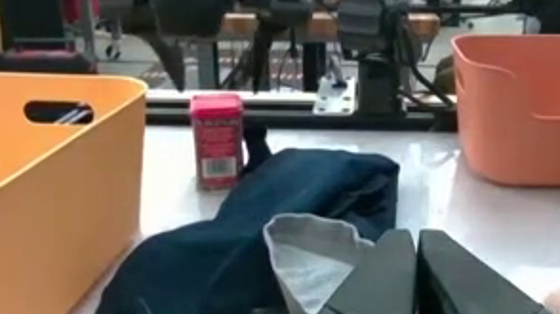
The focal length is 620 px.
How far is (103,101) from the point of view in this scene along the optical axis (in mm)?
522

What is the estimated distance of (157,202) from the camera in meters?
0.581

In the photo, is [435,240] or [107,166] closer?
[435,240]

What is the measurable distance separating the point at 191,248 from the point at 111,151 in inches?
3.45

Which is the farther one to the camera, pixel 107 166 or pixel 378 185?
pixel 378 185

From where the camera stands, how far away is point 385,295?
76 mm

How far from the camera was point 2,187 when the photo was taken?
0.315 metres

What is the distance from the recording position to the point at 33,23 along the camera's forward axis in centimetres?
407.2

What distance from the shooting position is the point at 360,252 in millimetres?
360

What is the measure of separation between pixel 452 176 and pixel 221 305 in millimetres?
306

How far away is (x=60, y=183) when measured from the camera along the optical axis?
14.52 inches

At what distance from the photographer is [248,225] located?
0.475m

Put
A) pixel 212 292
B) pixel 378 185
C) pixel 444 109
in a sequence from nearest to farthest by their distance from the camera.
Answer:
pixel 212 292 < pixel 378 185 < pixel 444 109

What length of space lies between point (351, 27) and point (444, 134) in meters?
0.170

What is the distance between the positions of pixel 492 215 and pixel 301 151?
19.1 centimetres

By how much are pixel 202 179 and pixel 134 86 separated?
0.431 ft

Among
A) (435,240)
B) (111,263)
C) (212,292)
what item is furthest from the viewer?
(111,263)

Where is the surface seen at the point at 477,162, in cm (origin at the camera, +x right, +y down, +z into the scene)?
(19.6, 0.6, 59.3)

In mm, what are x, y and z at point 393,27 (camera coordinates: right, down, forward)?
(131, -149, 700)

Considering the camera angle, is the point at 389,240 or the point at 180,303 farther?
the point at 180,303

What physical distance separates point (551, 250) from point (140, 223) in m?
0.338

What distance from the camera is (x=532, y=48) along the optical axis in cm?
67.5

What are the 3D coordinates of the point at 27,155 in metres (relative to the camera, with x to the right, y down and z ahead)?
(-0.207, -0.002, 0.544)
